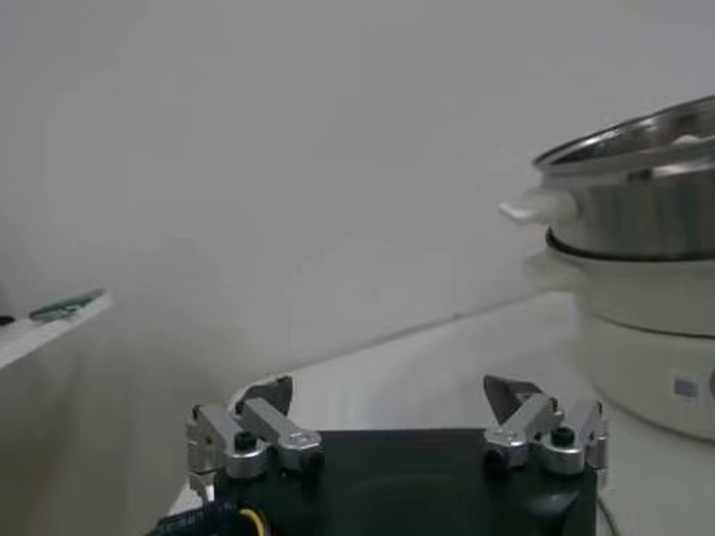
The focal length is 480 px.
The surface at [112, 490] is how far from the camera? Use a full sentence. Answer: The distance from the camera to the surface at [112, 490] is 82.4 centimetres.
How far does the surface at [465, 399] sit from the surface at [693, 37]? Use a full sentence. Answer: The distance of the surface at [693, 37] from the surface at [465, 399] is about 56.6 centimetres.
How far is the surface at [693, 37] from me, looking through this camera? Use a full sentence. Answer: From the viewpoint of this photo, the surface at [693, 37] is 62.1 centimetres away.
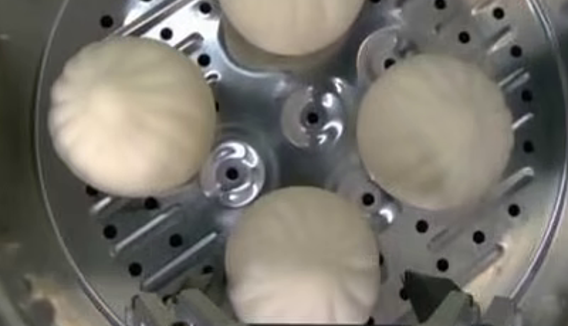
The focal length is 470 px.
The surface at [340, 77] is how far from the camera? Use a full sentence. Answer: The distance from the camera to the surface at [340, 77] is 24.6 centimetres.
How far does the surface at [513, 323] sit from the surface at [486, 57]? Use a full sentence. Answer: The distance of the surface at [486, 57] from the surface at [513, 323] is about 14.8 centimetres.
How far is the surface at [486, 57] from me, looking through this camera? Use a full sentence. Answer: From the viewpoint of this photo, the surface at [486, 57] is 24.7 centimetres away.
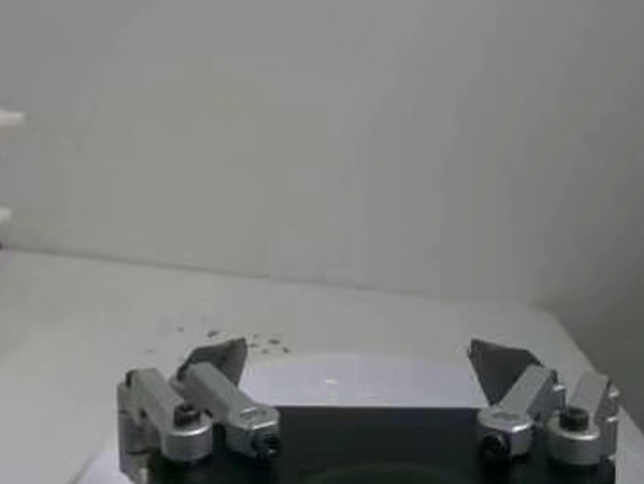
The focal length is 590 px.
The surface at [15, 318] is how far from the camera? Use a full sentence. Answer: The distance from the camera to the surface at [15, 318] is 52.1 centimetres.
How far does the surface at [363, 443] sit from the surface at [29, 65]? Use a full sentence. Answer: The distance of the surface at [29, 65] from the surface at [363, 443] is about 62.4 centimetres.
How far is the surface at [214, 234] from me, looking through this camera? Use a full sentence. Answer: From the viewpoint of this photo, the surface at [214, 234] is 65.6 centimetres away.
